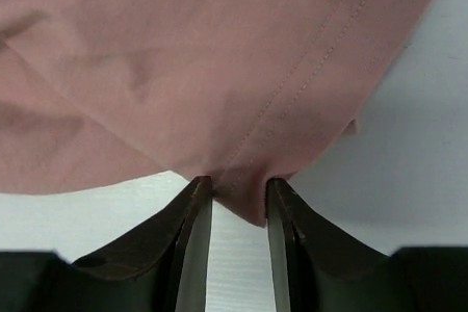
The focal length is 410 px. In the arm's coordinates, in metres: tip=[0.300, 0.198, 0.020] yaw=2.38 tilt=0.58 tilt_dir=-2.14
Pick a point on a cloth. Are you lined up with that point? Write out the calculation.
Cloth: pixel (110, 31)
Going straight down, the gripper lands at: (241, 176)
Error right in the picture: about -0.048 m
Error up in the picture: about 0.055 m
Picture right, in the arm's axes = (cos(yaw), sin(yaw)) = (cos(2.38), sin(2.38)) = (-0.724, 0.690)
Picture up, in the arm's axes = (-sin(yaw), cos(yaw)) = (-0.690, -0.724)
Move = error right * picture right + error up * picture up = -0.048 * (-0.724, 0.690) + 0.055 * (-0.690, -0.724) = (-0.003, -0.073) m
Goal = tip + move = (0.300, 0.198) + (-0.003, -0.073) = (0.297, 0.125) m
Length of the move = sqrt((-0.003)^2 + (-0.073)^2) = 0.073 m
Lined up (within 0.02 m)? 0.073 >= 0.02, so no
